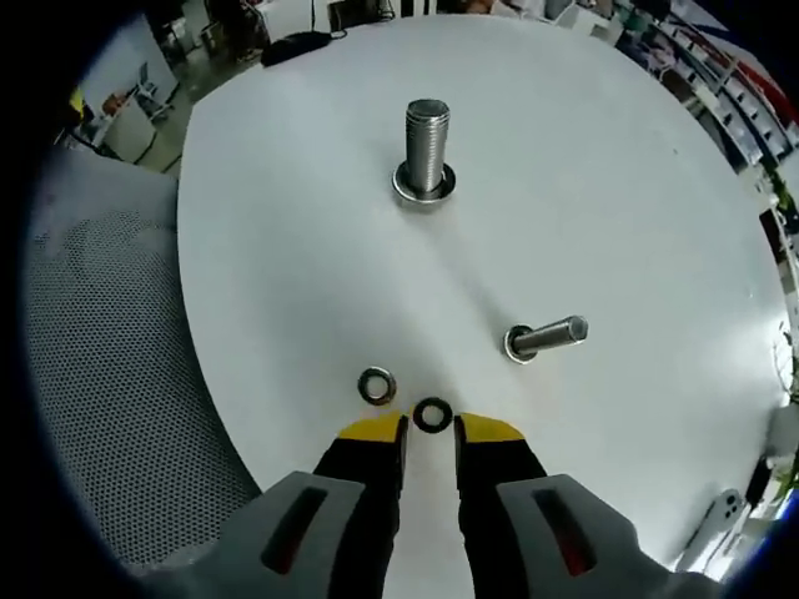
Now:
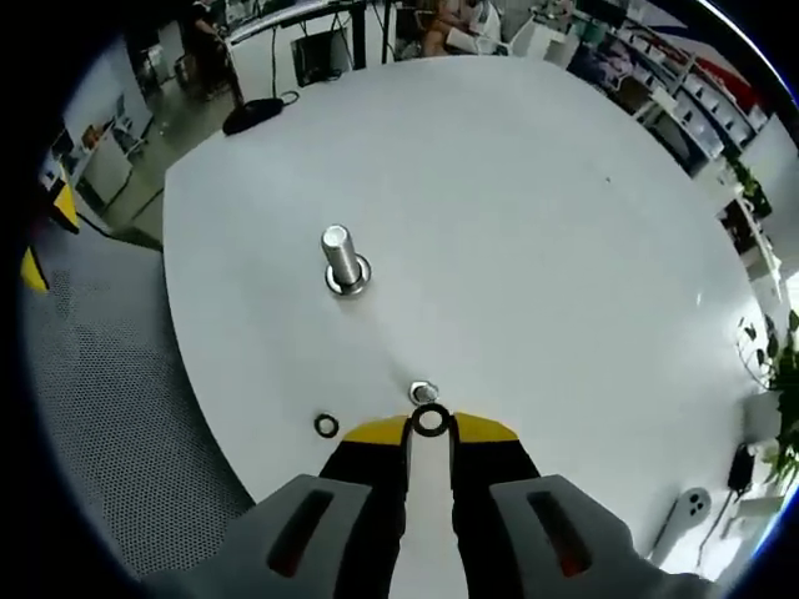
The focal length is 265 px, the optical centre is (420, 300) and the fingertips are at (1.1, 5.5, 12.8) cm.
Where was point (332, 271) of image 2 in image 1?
[405, 172]
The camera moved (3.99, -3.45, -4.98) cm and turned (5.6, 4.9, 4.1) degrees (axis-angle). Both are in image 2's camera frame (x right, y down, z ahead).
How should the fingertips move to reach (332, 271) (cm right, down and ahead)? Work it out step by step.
Same point in image 1: (405, 172)
Lens distortion: too large to triangulate
Depth by eye ≈ 19.7 cm
Right of the camera ≈ -6.8 cm
Down from the camera ≈ -2.2 cm
Offset = (right, down, depth) − fingertips = (-6.8, -2.2, 19.7) − (1.1, 5.5, 12.8) = (-7.9, -7.7, 6.9) cm
Would the fingertips close on that exact spot? no
